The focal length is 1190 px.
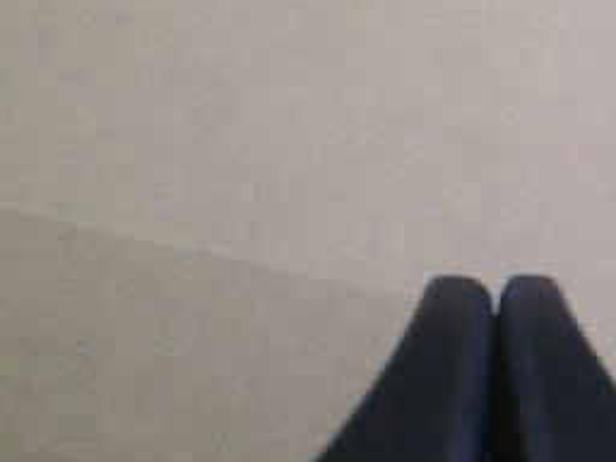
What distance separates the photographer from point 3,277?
33.3cm

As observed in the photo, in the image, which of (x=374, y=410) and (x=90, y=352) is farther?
(x=90, y=352)

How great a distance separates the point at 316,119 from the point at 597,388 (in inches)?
9.79

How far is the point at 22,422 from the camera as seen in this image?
0.320m

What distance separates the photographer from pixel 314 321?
0.322 m

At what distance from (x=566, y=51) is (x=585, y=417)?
26.3 centimetres

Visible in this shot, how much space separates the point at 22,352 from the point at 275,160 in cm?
8.0

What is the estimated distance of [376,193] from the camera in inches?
13.05

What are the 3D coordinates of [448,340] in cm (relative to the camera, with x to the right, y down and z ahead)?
(1.2, 0.9, 10.4)

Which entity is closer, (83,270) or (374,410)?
(374,410)

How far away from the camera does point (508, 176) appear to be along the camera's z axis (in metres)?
0.330

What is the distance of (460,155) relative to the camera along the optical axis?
333mm

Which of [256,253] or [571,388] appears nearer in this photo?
[571,388]

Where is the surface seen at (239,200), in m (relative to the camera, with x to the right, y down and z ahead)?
(-0.019, -0.008, 0.334)

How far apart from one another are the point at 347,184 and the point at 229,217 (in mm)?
33

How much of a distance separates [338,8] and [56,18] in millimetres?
81

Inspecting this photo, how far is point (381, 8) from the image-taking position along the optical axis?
1.148 feet

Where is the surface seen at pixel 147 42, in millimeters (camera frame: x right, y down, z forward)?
(-46, -55, 352)

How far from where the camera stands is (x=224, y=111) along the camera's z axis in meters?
0.343

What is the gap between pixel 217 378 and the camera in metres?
0.319

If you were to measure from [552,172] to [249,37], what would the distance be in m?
0.097
